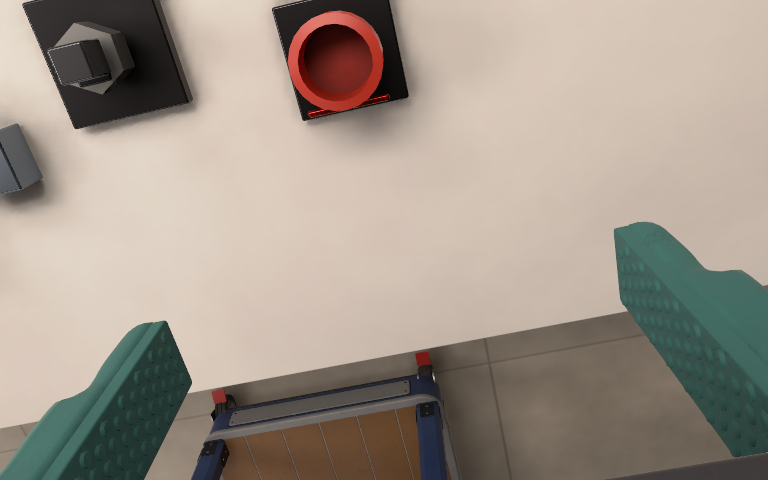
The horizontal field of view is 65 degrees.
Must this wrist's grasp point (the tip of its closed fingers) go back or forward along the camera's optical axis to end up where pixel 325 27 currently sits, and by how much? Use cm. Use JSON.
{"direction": "forward", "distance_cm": 28.9}

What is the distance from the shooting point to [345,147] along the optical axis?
520 mm

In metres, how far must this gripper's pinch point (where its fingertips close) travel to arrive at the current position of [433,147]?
0.382

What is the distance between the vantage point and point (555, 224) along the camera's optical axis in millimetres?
545

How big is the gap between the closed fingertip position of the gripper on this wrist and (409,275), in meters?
0.415

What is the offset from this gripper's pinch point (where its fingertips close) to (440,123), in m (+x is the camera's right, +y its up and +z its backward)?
(0.046, 0.115, -0.359)

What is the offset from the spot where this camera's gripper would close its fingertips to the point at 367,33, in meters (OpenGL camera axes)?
(-0.013, 0.158, -0.261)

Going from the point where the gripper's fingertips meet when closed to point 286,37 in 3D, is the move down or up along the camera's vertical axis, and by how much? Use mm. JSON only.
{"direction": "up", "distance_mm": 175}

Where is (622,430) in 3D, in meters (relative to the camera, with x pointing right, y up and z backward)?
(0.609, -0.487, -1.552)

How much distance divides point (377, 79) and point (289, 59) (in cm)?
6.2

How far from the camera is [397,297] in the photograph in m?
0.575

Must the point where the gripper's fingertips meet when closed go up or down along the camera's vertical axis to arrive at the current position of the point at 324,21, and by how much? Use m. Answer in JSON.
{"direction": "up", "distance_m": 0.165}

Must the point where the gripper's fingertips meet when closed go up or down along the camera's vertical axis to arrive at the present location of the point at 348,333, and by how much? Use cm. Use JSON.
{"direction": "down", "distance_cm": 7.4}

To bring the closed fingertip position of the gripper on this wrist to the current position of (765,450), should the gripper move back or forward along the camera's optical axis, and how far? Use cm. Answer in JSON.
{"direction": "back", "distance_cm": 6.6}

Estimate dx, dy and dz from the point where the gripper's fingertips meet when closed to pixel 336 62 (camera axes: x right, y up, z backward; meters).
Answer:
(-0.037, 0.149, -0.298)

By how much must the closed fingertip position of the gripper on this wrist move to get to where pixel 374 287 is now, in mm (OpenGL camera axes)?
(-11, -27, -419)

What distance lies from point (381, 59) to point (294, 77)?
0.203ft

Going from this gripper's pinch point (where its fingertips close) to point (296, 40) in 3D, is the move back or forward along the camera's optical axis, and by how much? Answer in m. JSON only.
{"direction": "forward", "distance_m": 0.263}

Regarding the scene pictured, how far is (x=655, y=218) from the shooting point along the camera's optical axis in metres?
0.542

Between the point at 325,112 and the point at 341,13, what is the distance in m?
0.072
